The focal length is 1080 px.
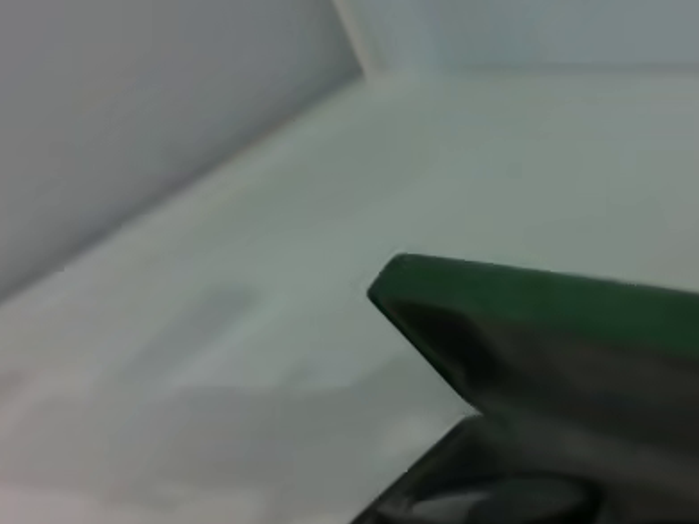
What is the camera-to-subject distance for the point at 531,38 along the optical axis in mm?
643

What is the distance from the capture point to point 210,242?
641mm

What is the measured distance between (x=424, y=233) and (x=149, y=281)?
0.181 m

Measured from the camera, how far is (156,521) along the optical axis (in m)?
0.409

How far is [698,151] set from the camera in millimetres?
482

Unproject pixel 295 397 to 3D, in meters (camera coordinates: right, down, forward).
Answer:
(-0.022, 0.055, 0.443)

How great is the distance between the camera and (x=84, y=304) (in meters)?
0.635

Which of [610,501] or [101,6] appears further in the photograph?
[101,6]

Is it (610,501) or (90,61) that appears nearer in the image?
(610,501)

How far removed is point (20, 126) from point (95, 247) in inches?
3.51

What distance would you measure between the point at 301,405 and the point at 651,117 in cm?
23.4

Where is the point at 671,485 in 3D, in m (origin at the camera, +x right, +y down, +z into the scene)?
(0.087, 0.061, 0.291)

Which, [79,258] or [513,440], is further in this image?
[79,258]

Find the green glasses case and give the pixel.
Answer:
[678,351]

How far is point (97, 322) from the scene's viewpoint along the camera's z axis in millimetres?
605

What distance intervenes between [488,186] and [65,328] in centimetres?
25.1

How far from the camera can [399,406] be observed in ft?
1.328

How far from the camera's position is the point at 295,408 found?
1.431ft
